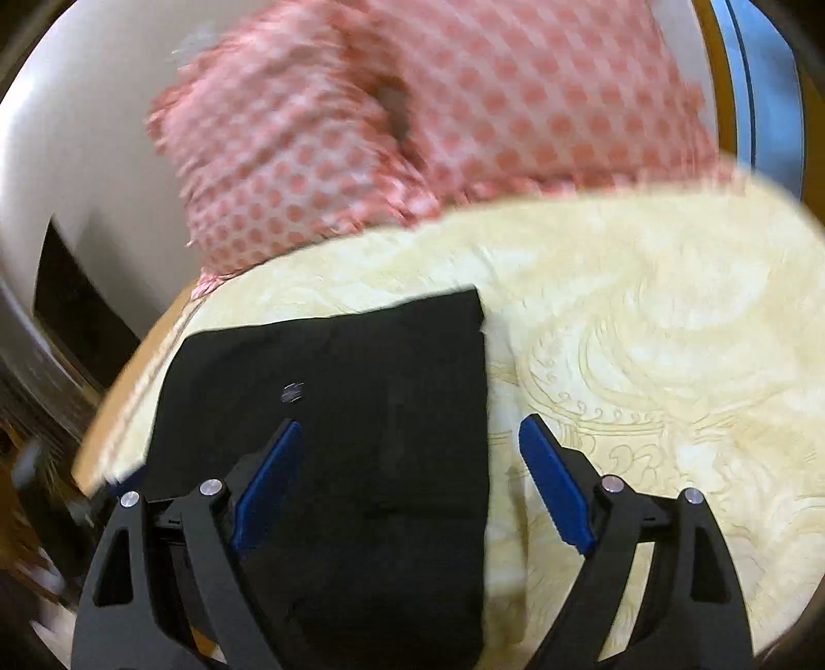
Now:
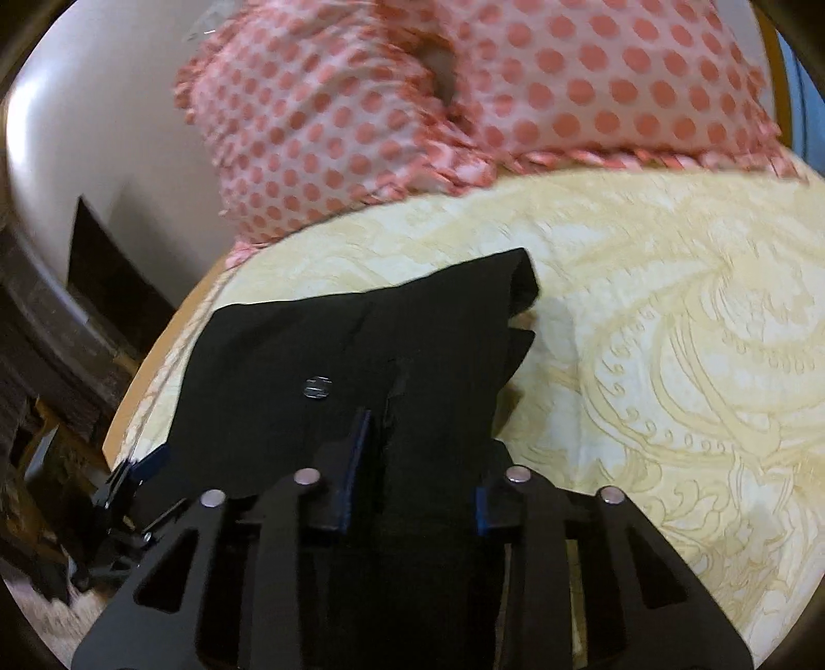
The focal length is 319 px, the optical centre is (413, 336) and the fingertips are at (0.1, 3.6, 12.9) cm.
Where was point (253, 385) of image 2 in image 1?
[226, 404]
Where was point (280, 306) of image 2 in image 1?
[249, 331]
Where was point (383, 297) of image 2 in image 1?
[348, 322]
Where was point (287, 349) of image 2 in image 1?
[257, 369]
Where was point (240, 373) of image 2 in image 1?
[212, 395]
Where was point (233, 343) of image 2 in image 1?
[205, 368]
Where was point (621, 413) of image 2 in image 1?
[554, 397]
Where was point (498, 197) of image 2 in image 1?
[445, 228]
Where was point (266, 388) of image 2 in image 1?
[238, 406]
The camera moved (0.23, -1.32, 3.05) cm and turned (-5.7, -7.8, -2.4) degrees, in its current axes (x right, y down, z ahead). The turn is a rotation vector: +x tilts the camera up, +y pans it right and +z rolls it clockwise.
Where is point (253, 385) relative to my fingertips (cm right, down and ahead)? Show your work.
Same point in image 1: (226, 404)
Lens distortion: too large to triangulate
Depth: about 20.6 cm
Right of the camera: about -11.4 cm
Down from the camera: about 3.5 cm
Offset = (right, down, depth) - fingertips = (-11.4, 3.5, 20.6) - (0.1, 3.6, 12.9) = (-11.5, -0.1, 7.7) cm
Between the fingers? no
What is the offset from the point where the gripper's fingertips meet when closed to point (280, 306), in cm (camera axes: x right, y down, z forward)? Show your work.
Same point in image 1: (249, 331)
Lens distortion: too large to triangulate
Depth: about 24.1 cm
Right of the camera: about -10.7 cm
Down from the camera: about -2.4 cm
Offset = (right, down, depth) - fingertips = (-10.7, -2.4, 24.1) - (0.1, 3.6, 12.9) = (-10.8, -6.0, 11.2) cm
Between the fingers? no
